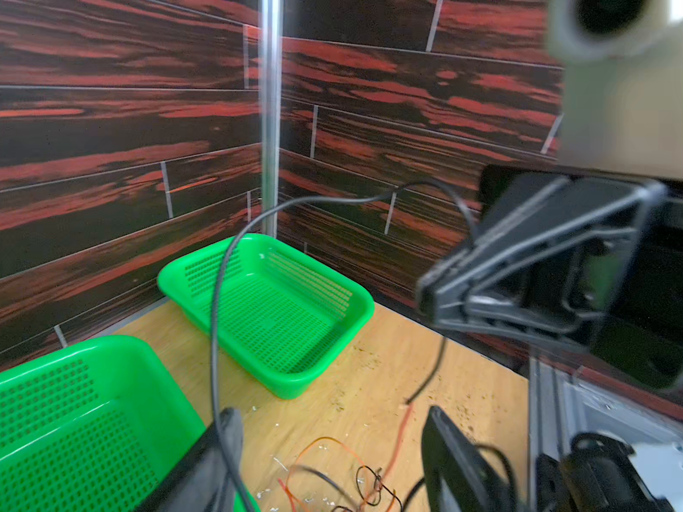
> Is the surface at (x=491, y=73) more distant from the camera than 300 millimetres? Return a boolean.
True
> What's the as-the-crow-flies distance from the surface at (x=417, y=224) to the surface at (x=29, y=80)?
633 millimetres.
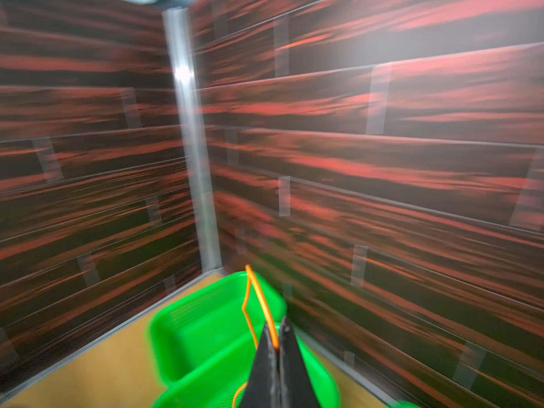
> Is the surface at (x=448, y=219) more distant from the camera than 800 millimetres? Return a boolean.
False
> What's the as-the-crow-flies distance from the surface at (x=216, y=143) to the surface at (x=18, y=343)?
809 millimetres.
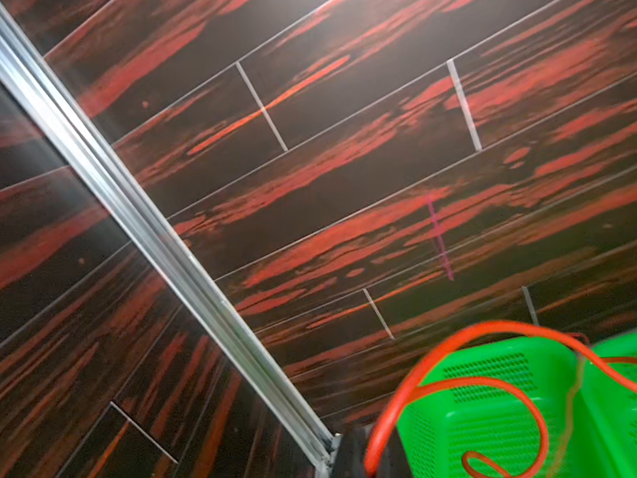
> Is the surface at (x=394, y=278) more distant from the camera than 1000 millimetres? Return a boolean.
False
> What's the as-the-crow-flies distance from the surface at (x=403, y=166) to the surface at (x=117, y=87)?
352 millimetres.
